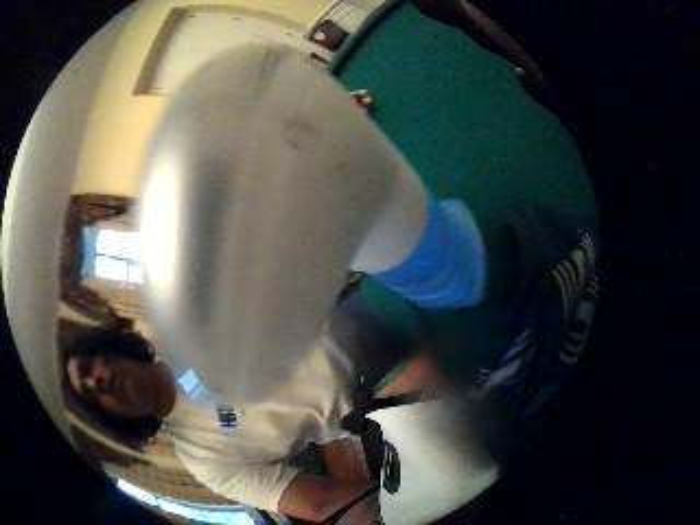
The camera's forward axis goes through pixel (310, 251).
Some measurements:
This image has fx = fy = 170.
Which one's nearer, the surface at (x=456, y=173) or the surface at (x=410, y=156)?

surface at (x=456, y=173)

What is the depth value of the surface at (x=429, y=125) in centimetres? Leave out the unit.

19.3

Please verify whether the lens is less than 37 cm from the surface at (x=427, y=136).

yes

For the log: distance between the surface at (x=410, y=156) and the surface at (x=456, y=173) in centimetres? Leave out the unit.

8.5

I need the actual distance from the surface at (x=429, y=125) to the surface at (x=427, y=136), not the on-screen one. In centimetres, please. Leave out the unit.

2.4

